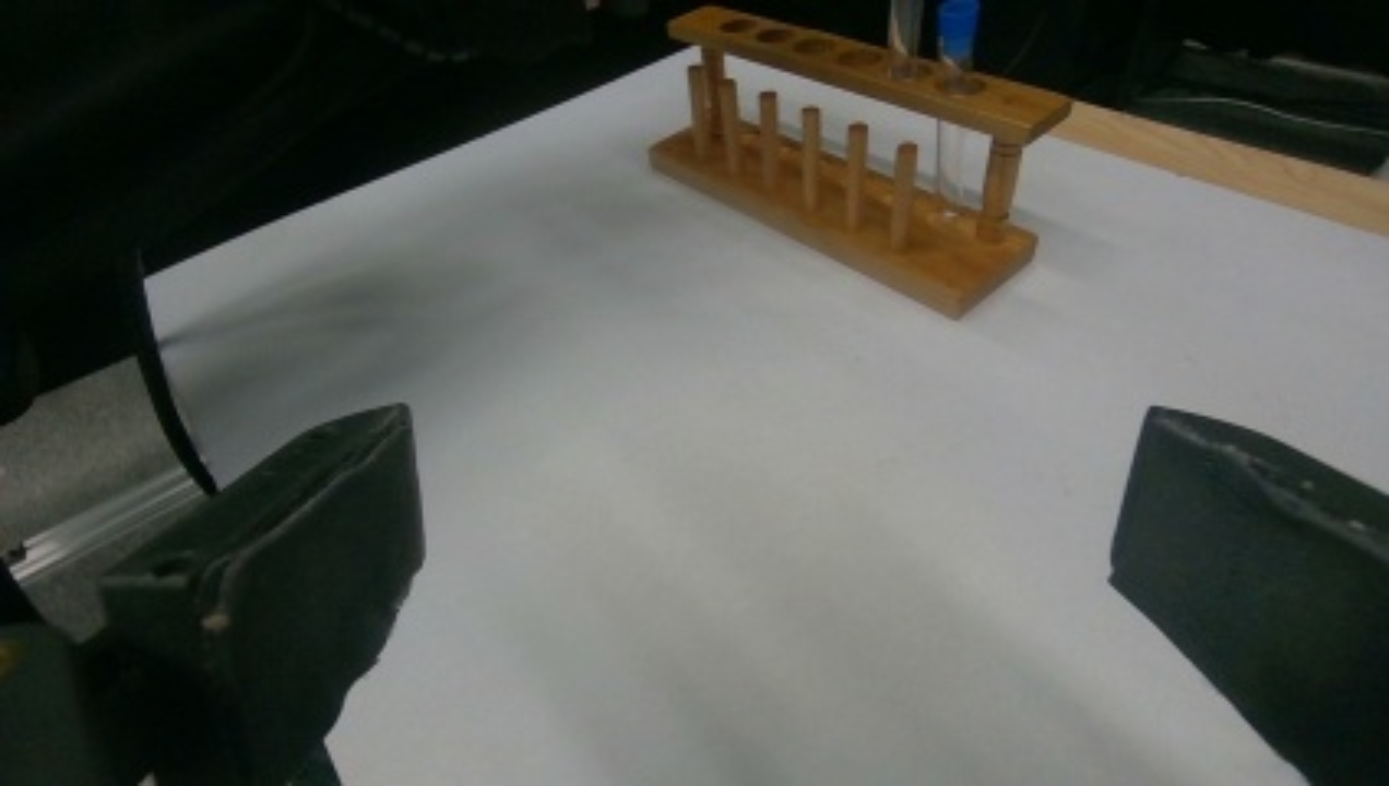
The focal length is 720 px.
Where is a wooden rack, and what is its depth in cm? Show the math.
Location: (941, 250)
Opposite edges: (822, 251), (875, 48)
Apparent size = √((875 − 822)² + (251 − 48)²) = 210 px
True size ≈ 10.6 cm
Distance from the camera = focal length × true size ÷ apparent size = 720 × 10.6 ÷ 210 = 36.3 cm
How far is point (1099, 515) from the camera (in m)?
0.261
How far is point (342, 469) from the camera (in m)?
0.072
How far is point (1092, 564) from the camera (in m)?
0.247
